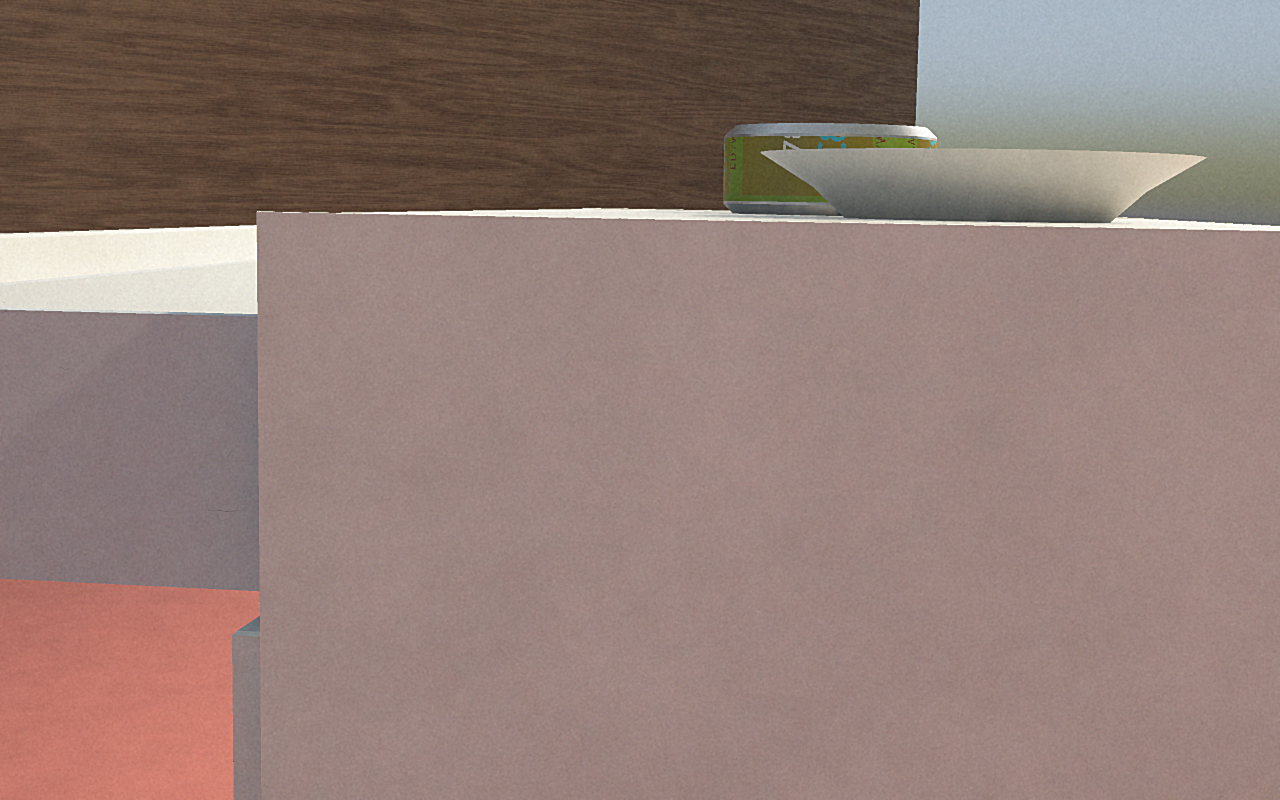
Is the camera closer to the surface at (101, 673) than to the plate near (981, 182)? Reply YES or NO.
NO

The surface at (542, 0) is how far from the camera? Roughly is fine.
475cm

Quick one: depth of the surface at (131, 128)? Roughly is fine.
388cm

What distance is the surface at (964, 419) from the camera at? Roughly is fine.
38cm

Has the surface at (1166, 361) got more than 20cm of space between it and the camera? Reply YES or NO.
YES

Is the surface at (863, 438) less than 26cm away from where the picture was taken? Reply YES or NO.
NO

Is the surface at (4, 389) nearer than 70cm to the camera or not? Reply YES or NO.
YES

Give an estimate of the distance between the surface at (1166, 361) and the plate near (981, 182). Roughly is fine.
14cm

